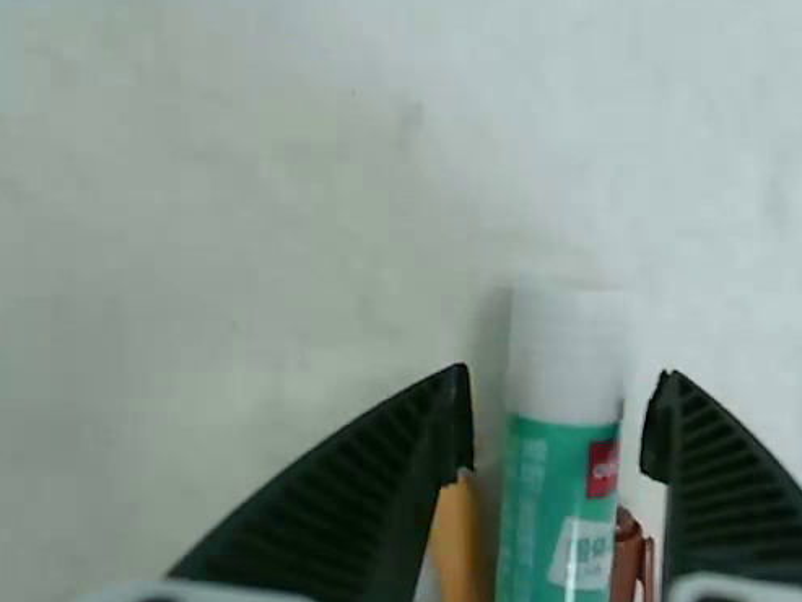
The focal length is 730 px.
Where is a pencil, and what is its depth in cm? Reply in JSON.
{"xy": [459, 563], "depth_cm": 14.4}
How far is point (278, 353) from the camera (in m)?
0.157
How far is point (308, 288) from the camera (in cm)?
15.5
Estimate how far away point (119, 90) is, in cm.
14.9
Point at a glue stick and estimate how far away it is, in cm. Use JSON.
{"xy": [563, 497], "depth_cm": 12.5}
